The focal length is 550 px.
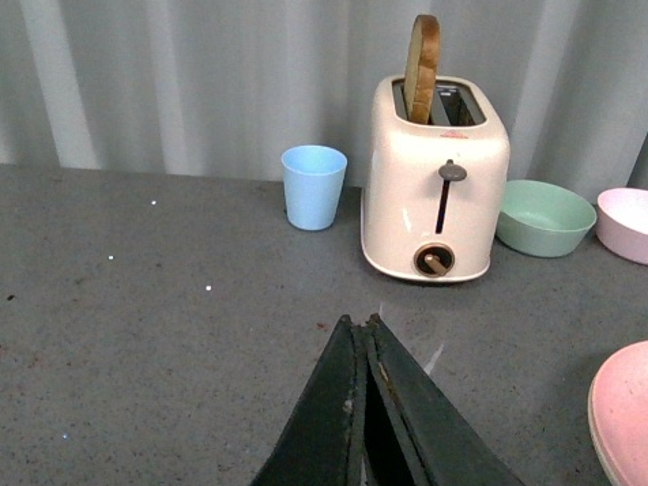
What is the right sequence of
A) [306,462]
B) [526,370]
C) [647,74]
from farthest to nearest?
1. [647,74]
2. [526,370]
3. [306,462]

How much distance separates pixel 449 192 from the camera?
504 mm

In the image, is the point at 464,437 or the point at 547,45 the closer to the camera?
the point at 464,437

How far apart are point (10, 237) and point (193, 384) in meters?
0.33

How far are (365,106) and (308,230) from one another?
0.615 ft

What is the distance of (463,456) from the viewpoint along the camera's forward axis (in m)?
0.07

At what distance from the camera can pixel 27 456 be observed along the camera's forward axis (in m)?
0.39

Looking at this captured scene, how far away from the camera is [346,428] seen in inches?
2.80

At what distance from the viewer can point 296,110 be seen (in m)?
0.70

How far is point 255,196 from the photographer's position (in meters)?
0.73

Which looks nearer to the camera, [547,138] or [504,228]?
[504,228]

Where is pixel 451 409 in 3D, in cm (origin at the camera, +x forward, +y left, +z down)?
(7.5, -1.7, 2.2)

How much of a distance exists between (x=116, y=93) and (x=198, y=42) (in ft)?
0.49

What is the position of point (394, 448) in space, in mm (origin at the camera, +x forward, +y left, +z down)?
(73, -9, 27)

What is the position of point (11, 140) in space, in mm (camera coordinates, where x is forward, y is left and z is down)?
(778, 463, -151)

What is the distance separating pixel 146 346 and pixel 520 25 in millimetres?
544

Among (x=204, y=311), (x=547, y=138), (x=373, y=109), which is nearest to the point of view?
(x=204, y=311)

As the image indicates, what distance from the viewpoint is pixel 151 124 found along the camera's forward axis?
0.75 metres

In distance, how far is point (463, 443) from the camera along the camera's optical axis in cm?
7.0

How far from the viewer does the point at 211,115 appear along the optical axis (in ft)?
2.41

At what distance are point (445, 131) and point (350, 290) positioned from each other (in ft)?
0.61

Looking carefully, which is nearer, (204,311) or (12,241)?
(204,311)

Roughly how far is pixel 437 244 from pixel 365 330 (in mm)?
451
